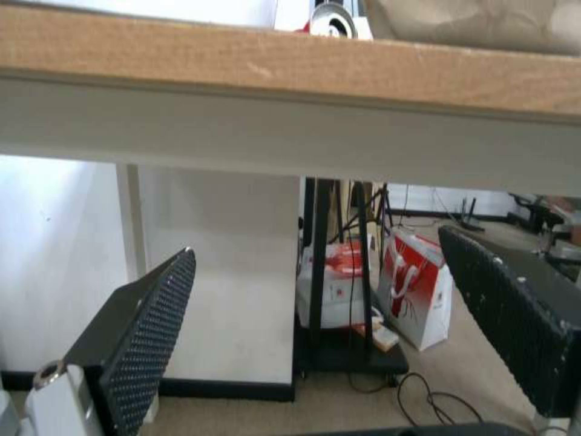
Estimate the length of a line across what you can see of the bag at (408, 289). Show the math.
True span ~ 31.5 cm
Opposite edges: (378, 285), (451, 296)
Span in the image = sqrt((451 - 378)**2 + (296 - 285)**2) = 74 px
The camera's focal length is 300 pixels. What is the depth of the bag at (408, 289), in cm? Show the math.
Depth = focal length * true span / span in the image = 300 * 31.5 / 74 = 127.7 cm
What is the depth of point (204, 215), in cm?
84.4
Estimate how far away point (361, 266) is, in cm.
106.0
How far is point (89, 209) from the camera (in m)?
0.827
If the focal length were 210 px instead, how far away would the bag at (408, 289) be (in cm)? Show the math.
Depth = focal length * true span / span in the image = 210 * 31.5 / 74 = 89.4 cm
